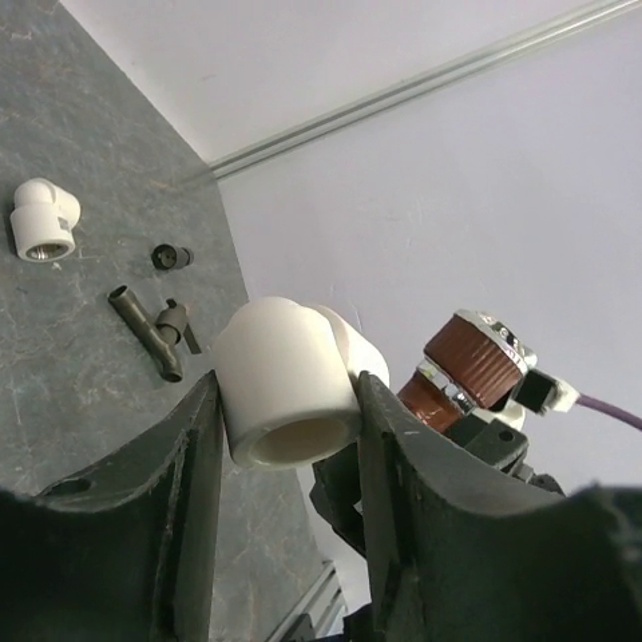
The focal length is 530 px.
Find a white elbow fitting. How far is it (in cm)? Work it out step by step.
Position in the image: (44, 217)
Endpoints: (45, 179), (45, 261)
Size in the image = 261 - 179 = 82 px
Real size ≈ 5.8 cm
Distance = focal length · real size / size in the image = 530 · 5.8 / 82 = 37.5 cm
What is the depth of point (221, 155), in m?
0.975
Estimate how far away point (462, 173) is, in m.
0.891
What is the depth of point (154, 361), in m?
0.502
